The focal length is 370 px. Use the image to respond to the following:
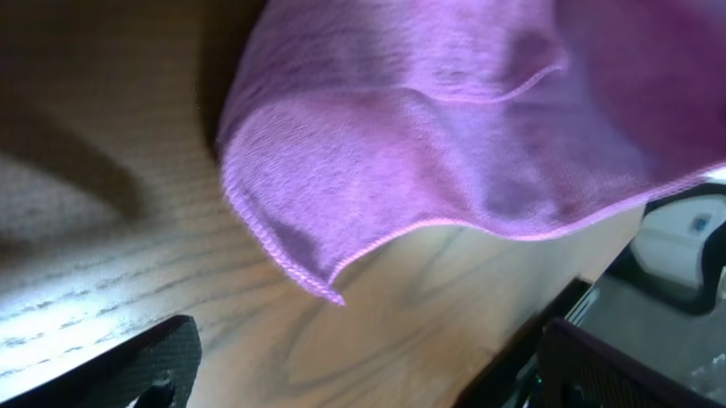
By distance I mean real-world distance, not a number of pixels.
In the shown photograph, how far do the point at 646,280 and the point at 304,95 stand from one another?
1779 mm

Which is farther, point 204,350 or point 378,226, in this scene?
point 378,226

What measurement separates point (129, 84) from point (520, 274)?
343mm

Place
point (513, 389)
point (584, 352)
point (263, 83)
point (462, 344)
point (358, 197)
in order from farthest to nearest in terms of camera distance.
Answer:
point (513, 389) > point (462, 344) > point (358, 197) > point (263, 83) > point (584, 352)

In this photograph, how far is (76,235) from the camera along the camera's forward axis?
0.103m

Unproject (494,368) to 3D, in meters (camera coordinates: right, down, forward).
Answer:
(0.134, 0.168, 0.374)

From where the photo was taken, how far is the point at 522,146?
7.42 inches

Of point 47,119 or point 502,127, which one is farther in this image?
point 502,127

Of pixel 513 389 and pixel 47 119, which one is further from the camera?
pixel 513 389

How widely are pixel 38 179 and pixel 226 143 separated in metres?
0.048

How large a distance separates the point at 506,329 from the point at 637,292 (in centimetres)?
148.9

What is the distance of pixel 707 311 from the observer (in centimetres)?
134.4

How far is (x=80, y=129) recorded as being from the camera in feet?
0.319

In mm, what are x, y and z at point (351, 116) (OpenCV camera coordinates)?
(-5, -34, 147)

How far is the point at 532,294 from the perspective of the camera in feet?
1.297

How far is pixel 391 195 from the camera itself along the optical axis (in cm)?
17.9

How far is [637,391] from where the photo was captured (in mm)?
61

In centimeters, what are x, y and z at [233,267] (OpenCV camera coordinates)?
(-4.9, 2.4, 14.0)

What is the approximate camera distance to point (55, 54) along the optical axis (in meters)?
0.090

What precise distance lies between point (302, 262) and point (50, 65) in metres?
0.101

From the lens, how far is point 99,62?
96 mm

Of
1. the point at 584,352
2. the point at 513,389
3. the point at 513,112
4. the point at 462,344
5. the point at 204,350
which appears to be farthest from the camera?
the point at 513,389

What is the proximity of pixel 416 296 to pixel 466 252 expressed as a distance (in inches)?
2.19
